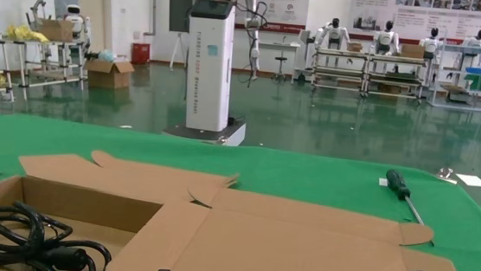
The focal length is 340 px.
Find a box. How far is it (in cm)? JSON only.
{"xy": [105, 74], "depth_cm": 503.4}
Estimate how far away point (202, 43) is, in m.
2.434
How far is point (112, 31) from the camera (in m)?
6.263
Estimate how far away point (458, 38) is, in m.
6.081
